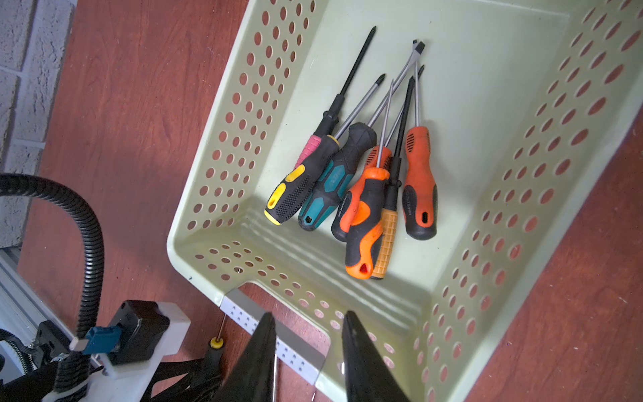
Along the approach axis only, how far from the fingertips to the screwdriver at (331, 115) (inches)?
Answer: 6.2 in
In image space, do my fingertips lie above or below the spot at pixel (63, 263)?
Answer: below
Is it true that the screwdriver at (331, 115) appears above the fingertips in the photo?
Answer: yes
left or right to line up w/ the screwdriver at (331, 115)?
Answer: right
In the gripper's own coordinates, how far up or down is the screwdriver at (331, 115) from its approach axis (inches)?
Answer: 2.3 in up
